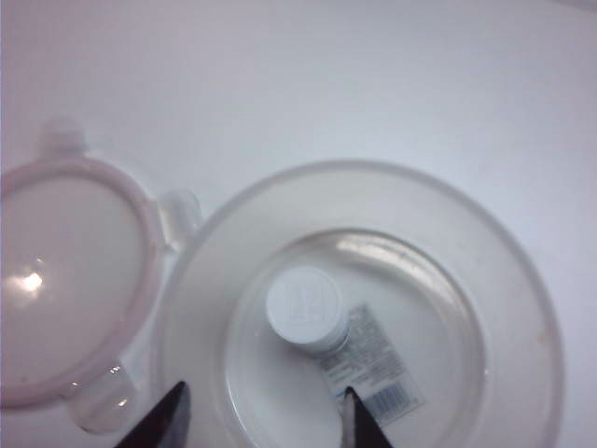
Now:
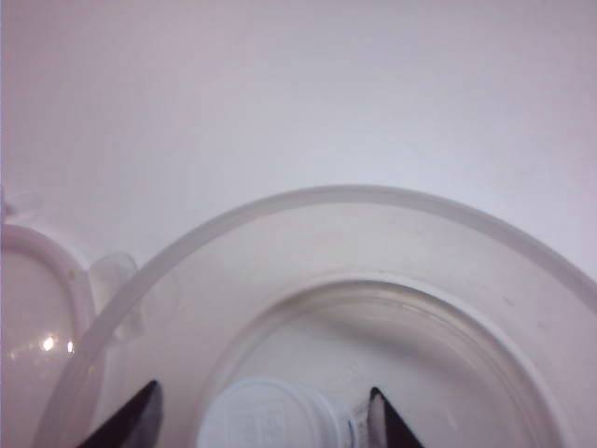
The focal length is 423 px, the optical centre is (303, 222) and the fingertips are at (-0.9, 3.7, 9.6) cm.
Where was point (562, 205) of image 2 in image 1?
[510, 188]
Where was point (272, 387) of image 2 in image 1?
[316, 272]
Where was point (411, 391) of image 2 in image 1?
[388, 304]
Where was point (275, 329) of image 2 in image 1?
[295, 256]
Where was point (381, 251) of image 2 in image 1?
[376, 210]
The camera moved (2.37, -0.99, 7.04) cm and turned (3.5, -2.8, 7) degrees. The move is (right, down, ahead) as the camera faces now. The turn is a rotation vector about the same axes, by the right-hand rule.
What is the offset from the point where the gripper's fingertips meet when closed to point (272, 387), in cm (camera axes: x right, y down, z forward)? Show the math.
In image 1: (316, 272)
Lens distortion: small
With the camera's turn undone = (316, 272) rotated by (-3.5, 2.8, -7) degrees = (345, 295)
Shift in y = 295 - 387 = -92 px
Pixels from centre = 295 - 222 = 73 px
Depth = (focal length * move down - pixels from centre * move ahead) / shift = (423 * (-0.99) - 73 * 7.04) / (-92) = (-418.77 - 513.92) / (-92) = -932.69 / (-92) = 10.1 cm
Right of the camera = (x - centre x) * depth / focal length = (272 - 303) * 10.1 / 423 = -0.7 cm
Down from the camera = (y - centre y) * depth / focal length = (387 - 222) * 10.1 / 423 = 3.9 cm
From the fingertips = (right, down, depth) - fingertips = (-0.7, 3.9, 10.1) - (-0.9, 3.7, 9.6) = (0.2, 0.2, 0.5) cm
Would the fingertips close on that exact spot? yes
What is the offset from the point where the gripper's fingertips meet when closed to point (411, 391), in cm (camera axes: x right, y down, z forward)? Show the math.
In image 1: (388, 304)
Lens distortion: small
With the camera's turn undone = (388, 304) rotated by (-3.5, 2.8, -7) degrees = (422, 320)
Shift in y = 320 - 391 = -71 px
Pixels from centre = 320 - 222 = 98 px
Depth = (focal length * move down - pixels from centre * move ahead) / shift = (423 * (-0.99) - 98 * 7.04) / (-71) = (-418.77 - 689.92) / (-71) = -1108.69 / (-71) = 15.6 cm
Right of the camera = (x - centre x) * depth / focal length = (411 - 303) * 15.6 / 423 = 4.0 cm
Down from the camera = (y - centre y) * depth / focal length = (391 - 222) * 15.6 / 423 = 6.2 cm
From the fingertips = (right, down, depth) - fingertips = (4.0, 6.2, 15.6) - (-0.9, 3.7, 9.6) = (4.9, 2.5, 6.0) cm
Would the fingertips close on that exact spot? no
